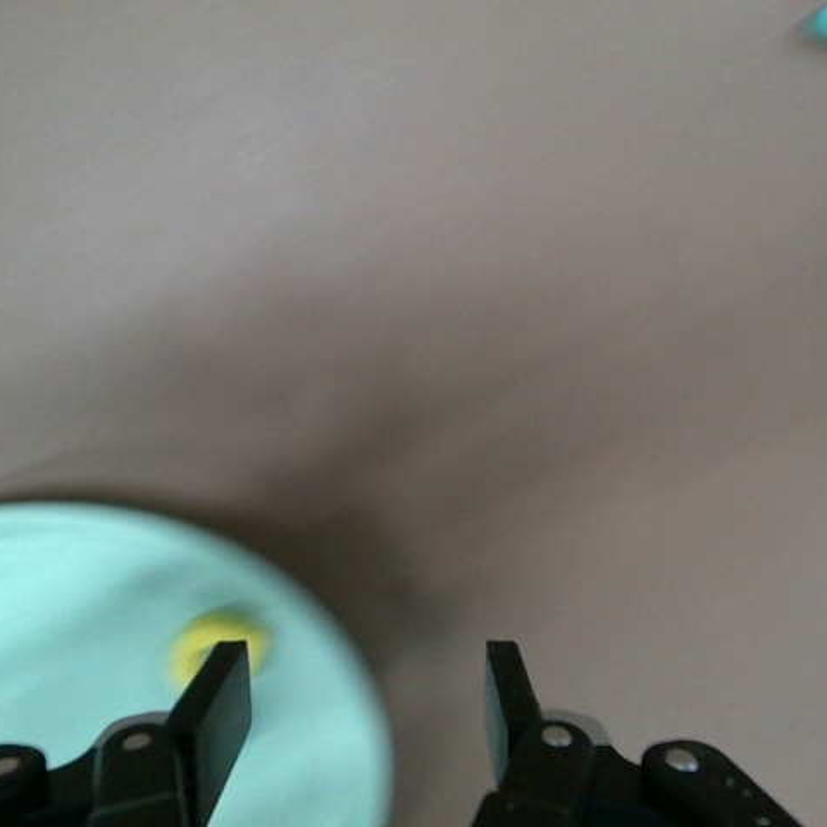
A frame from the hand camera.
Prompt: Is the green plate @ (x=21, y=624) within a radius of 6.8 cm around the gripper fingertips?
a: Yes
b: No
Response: b

